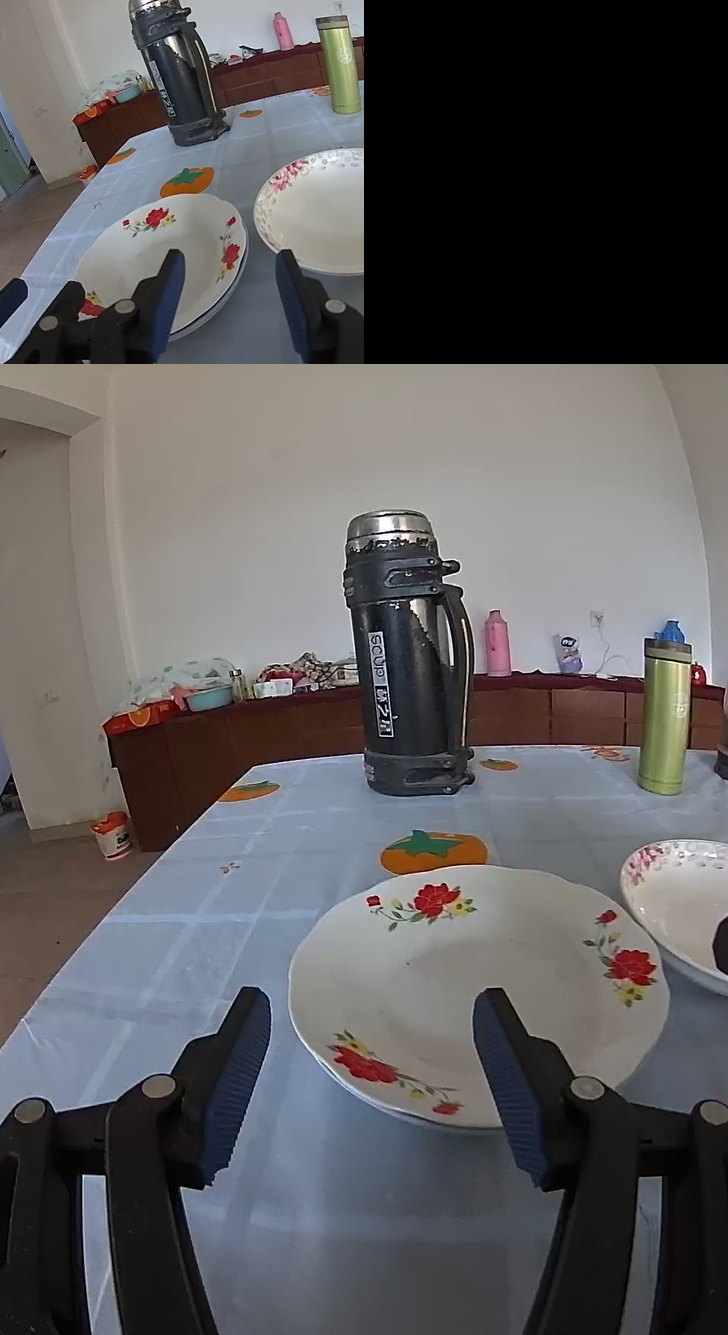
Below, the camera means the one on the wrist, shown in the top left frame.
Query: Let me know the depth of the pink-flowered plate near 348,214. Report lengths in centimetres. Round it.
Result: 22 centimetres from the camera.
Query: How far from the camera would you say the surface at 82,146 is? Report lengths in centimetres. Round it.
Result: Estimated at 324 centimetres.
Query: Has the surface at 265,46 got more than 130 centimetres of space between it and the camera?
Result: Yes
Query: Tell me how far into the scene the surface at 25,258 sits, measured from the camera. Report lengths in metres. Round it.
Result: Maybe 2.30 metres.
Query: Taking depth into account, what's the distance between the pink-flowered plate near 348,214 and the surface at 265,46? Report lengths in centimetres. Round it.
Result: That's roughly 238 centimetres.
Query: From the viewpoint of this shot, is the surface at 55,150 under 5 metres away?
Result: Yes
